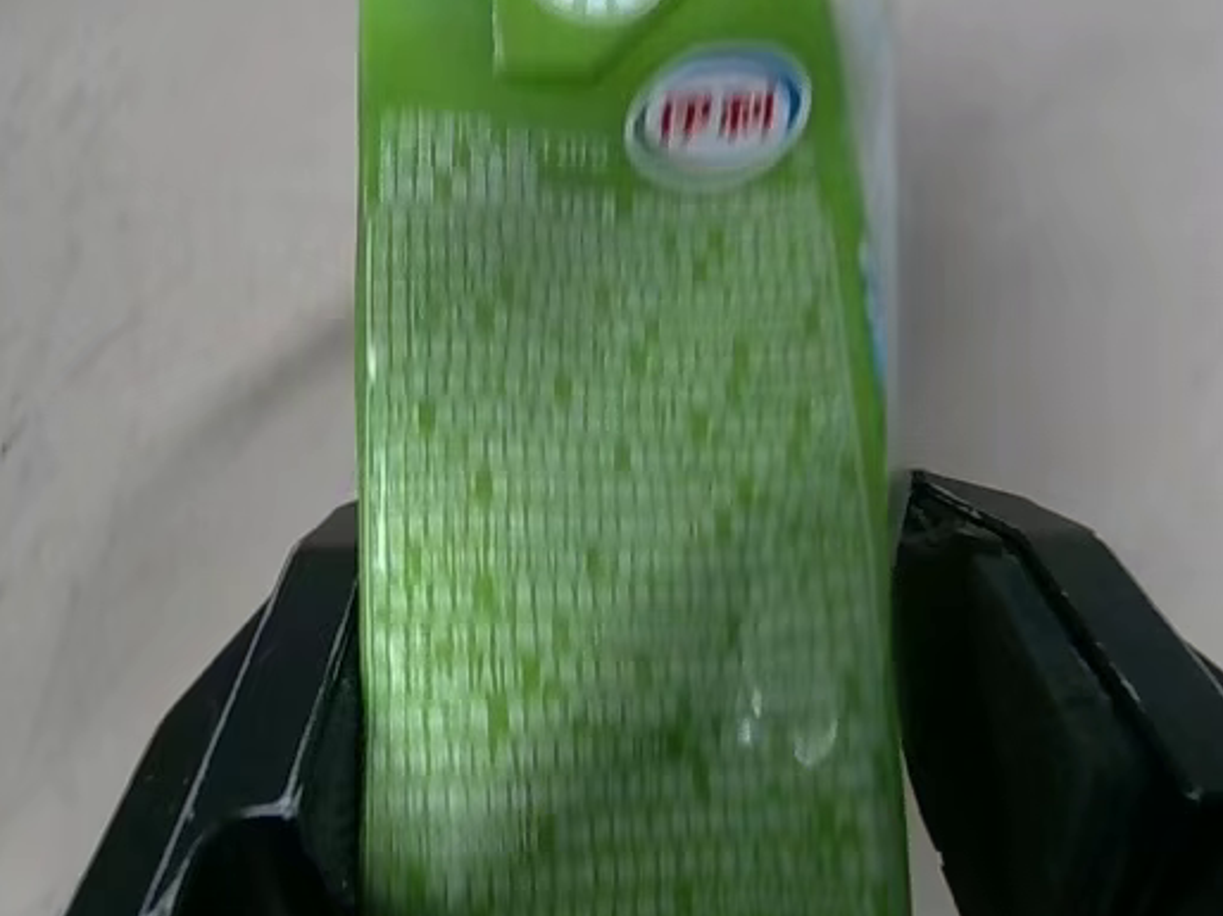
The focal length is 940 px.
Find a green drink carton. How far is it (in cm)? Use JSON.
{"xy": [634, 753], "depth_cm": 6.4}
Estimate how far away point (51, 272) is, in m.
0.13
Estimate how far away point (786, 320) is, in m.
0.07
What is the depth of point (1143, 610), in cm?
6.6
